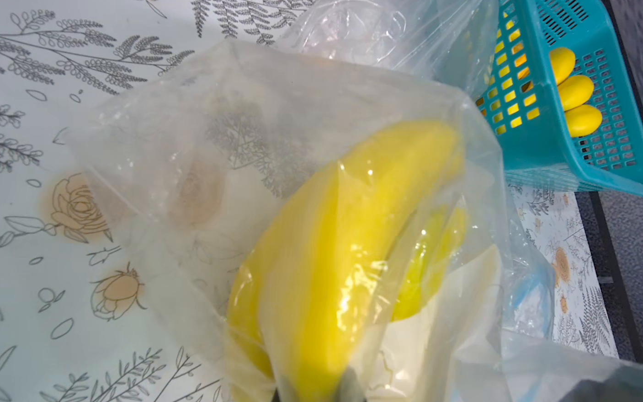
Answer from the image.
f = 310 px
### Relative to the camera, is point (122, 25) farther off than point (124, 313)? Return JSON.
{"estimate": true}

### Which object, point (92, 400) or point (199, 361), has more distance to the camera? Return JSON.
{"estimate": "point (199, 361)"}

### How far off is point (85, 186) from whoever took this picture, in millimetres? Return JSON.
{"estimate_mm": 133}

